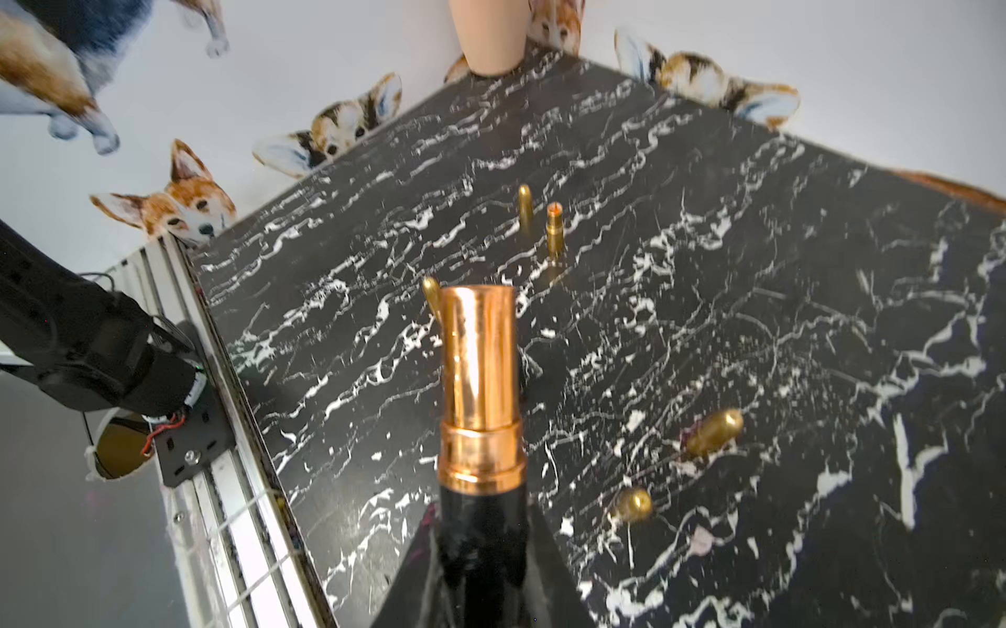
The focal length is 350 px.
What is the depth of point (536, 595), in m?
0.06
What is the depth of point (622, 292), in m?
0.38
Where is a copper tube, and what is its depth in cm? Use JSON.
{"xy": [483, 461], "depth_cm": 6.6}
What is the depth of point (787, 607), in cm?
23.7
